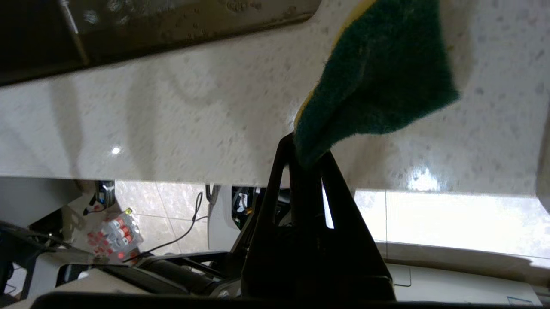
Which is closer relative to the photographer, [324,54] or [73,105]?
[324,54]

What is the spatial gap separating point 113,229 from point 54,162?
1.597m

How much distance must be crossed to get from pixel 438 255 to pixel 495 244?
19.4cm

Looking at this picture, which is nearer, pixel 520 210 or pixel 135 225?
pixel 520 210

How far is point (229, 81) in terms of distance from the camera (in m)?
0.180

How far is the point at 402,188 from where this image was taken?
168 mm

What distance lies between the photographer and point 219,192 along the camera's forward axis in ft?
3.559

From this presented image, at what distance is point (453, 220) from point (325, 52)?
45.14 inches

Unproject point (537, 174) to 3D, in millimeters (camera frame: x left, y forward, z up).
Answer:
(-134, 139, -10)

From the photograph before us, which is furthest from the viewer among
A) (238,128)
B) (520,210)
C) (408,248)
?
(408,248)

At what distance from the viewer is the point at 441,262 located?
3.543ft

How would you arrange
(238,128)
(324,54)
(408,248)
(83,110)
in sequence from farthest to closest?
(408,248) → (83,110) → (238,128) → (324,54)

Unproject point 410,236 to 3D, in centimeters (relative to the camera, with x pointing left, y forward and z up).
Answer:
(-55.0, 112.0, -33.4)

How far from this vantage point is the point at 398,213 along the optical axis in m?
1.120

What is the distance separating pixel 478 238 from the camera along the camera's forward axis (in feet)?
3.351

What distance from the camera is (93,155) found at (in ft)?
0.863

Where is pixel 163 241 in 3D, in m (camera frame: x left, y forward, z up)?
(0.701, 1.714, -0.539)

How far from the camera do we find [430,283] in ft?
3.312

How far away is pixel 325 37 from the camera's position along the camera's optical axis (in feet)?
0.489

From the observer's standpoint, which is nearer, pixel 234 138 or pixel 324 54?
pixel 324 54

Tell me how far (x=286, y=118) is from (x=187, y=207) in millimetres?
1508

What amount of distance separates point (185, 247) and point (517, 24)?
1.795 m

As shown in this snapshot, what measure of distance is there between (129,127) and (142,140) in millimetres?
14
